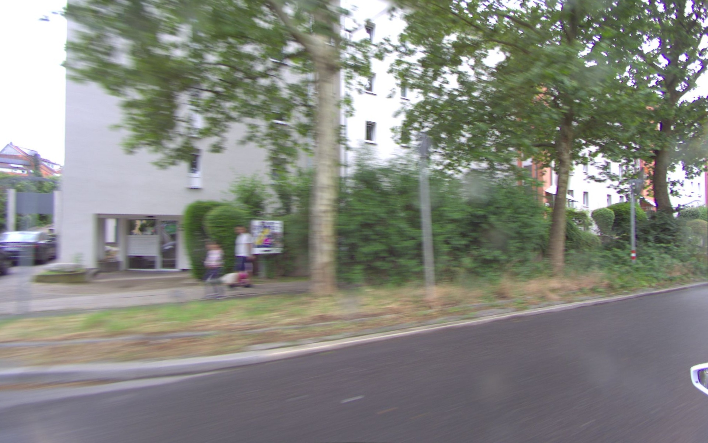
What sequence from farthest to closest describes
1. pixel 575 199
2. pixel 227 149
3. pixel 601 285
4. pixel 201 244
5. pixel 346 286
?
pixel 575 199 → pixel 227 149 → pixel 201 244 → pixel 601 285 → pixel 346 286

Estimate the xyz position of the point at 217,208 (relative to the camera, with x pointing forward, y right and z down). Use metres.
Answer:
(11.68, -4.48, -0.50)

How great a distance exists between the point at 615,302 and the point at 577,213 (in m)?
16.3

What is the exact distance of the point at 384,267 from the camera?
7479mm

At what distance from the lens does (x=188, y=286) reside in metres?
9.86

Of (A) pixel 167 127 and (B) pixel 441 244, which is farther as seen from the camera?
(A) pixel 167 127

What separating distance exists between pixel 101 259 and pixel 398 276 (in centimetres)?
1484

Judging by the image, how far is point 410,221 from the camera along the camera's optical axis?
7.53m

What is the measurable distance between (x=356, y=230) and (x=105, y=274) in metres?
12.1

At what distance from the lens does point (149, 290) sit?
9.25 metres

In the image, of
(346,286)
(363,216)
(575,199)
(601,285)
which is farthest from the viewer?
(575,199)

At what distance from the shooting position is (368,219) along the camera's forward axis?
7.02 metres

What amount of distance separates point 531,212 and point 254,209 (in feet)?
30.8

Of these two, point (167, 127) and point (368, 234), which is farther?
point (167, 127)

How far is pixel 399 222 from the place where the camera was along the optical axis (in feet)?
23.4

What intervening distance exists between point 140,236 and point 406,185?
1444 cm

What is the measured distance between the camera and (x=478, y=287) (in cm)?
720

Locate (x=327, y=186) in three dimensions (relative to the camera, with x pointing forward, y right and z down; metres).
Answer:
(6.57, -0.52, -0.66)

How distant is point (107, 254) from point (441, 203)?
18.9 metres

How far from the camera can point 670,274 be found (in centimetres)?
1062

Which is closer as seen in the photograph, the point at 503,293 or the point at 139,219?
the point at 503,293

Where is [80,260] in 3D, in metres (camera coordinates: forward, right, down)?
(12.67, -9.65, 1.21)

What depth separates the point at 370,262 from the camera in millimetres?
7459
